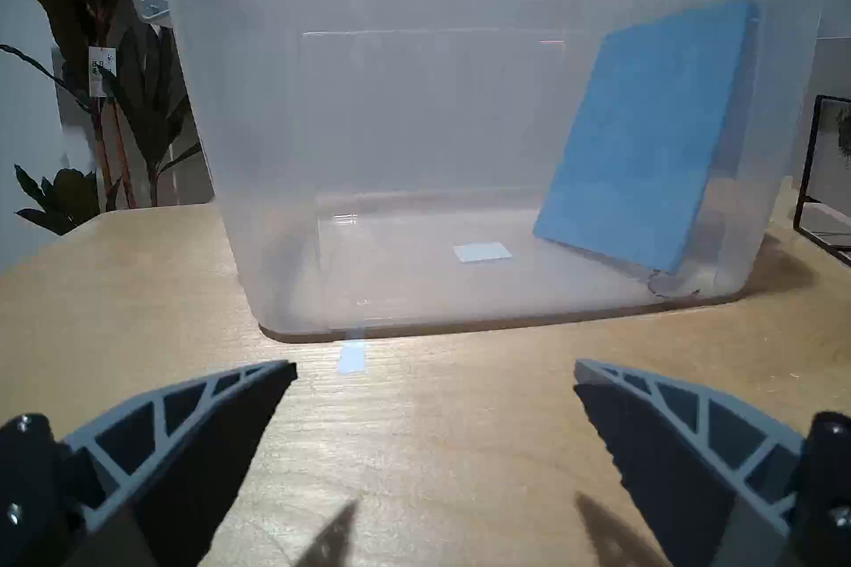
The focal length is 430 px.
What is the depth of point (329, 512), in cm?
14.8
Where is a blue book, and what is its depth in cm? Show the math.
Location: (631, 177)
Opposite edges: (604, 255), (681, 12)
Span in the image = √((681 − 604)² + (255 − 12)²) = 255 px
Physical span ≈ 13.6 cm
Distance = focal length × physical span ÷ span in the image = 430 × 13.6 ÷ 255 = 22.9 cm
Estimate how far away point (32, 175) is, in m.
1.31
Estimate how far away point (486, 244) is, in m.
0.24
